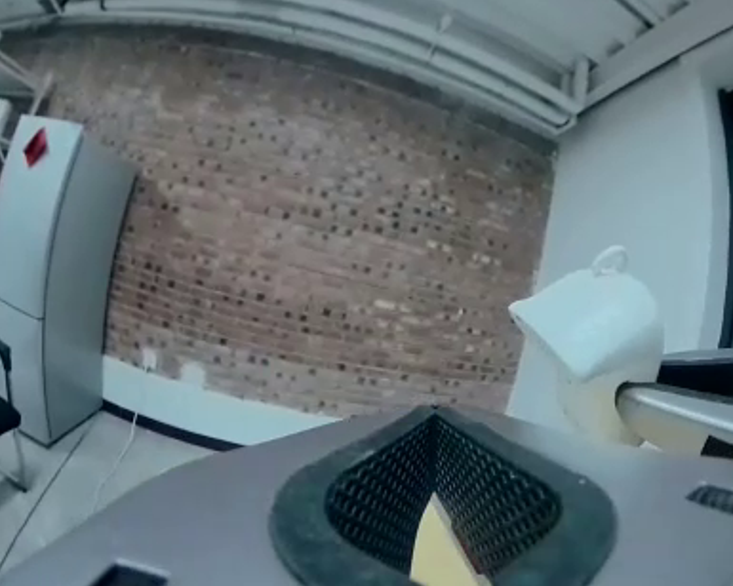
- What's the distance from my viewpoint to point (562, 82) in cm? Use a full sentence.
- Seen from the camera, point (562, 82) lies at a depth of 129cm.
- Which one is more in the foreground, point (229, 117) or point (686, 305)? Use a full sentence.
- Of point (229, 117) and point (686, 305), the shallower in depth is point (686, 305).
- Determine the distance from point (686, 305) to point (396, 274). Use cm. Use a full sentence.
- Going straight from point (686, 305) to point (396, 274) covers 136cm.
- Next, the distance between point (562, 82) and point (221, 234). Use cm. Use a full sentence.
- distance from point (562, 82) to point (221, 234) is roughly 228cm
- depth of point (532, 288)
Use cm. Use a full sentence.
- From the viewpoint of this photo, point (532, 288) is 166cm away.
- Let me know whether point (290, 326) is farther from the camera than 300cm.
- no
- How much distance separates the camera from point (396, 274) in cm? Use a full sentence.
- The camera sees point (396, 274) at a depth of 158cm.
